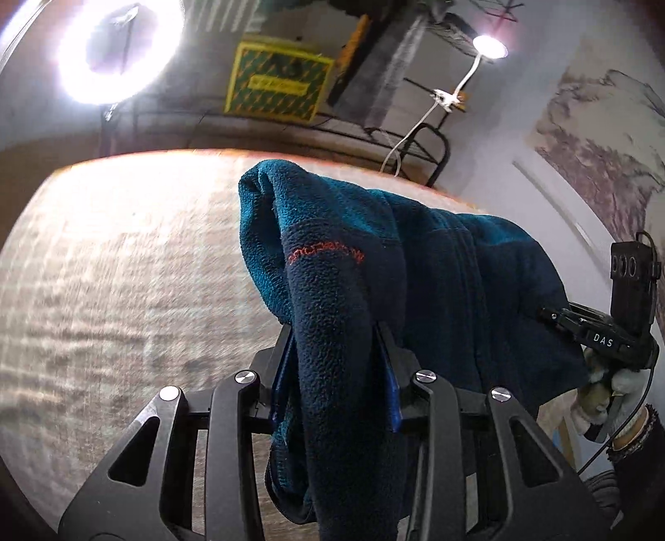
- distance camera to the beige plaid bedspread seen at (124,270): 8.4 inches
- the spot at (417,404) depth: 2.8 inches
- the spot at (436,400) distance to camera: 2.6 inches
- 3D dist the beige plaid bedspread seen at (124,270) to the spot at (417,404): 11.6 inches
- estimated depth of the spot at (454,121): 53.2 inches
